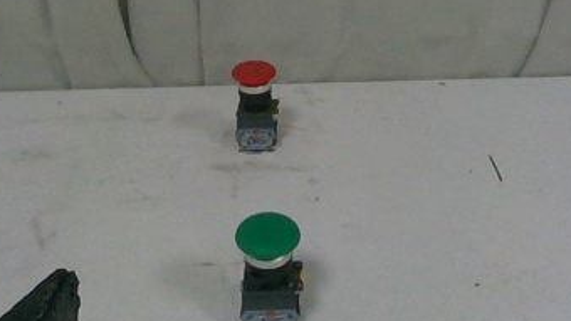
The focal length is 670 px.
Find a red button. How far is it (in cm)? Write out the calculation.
Position in the image: (249, 73)
Edge pixels: (232, 73), (274, 73)
Size in pixels = 274 - 232 = 42 px
Actual size ≈ 3.6 cm
Depth = focal length × actual size / size in pixels = 670 × 3.6 / 42 = 57.4 cm
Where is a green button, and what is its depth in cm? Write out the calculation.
Position in the image: (267, 236)
Edge pixels: (240, 249), (294, 222)
Size in pixels = √((294 - 240)² + (249 - 222)²) = 60 px
Actual size ≈ 3.6 cm
Depth = focal length × actual size / size in pixels = 670 × 3.6 / 60 = 40.2 cm
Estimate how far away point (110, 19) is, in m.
0.650
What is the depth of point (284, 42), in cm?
67.7
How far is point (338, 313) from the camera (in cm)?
43.6
